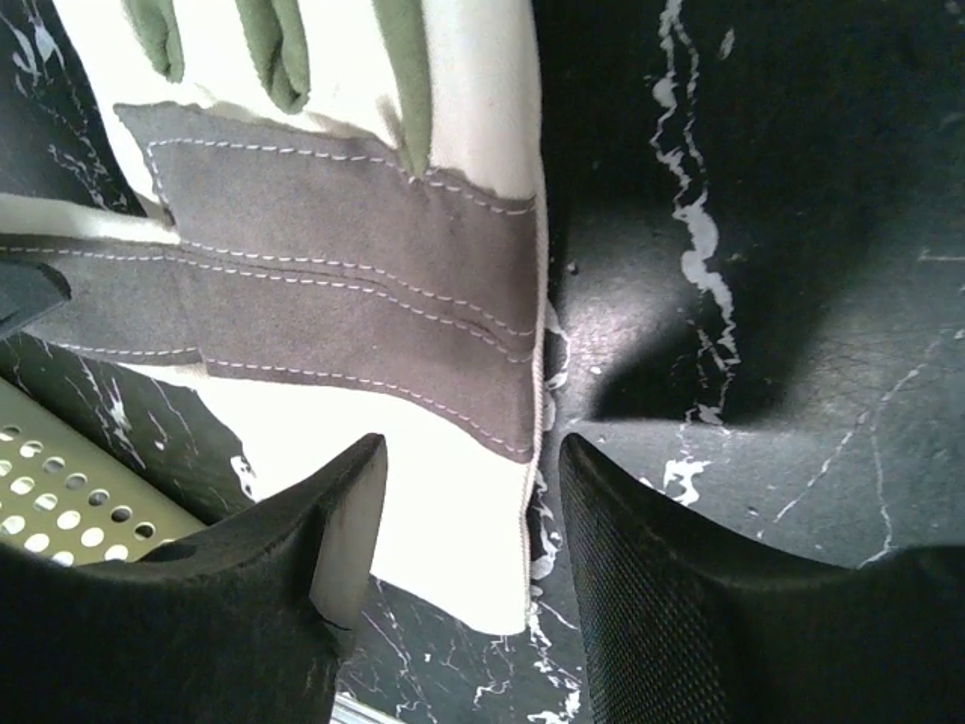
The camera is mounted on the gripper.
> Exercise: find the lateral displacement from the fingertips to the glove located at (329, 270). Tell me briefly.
3.6 centimetres to the left.
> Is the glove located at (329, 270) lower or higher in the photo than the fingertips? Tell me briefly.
The glove located at (329, 270) is higher in the photo.
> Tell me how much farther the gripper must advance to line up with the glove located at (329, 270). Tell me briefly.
3.3 centimetres along the approach axis.
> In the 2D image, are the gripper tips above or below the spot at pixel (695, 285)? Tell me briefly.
In the 2D image, the gripper tips are below the spot at pixel (695, 285).
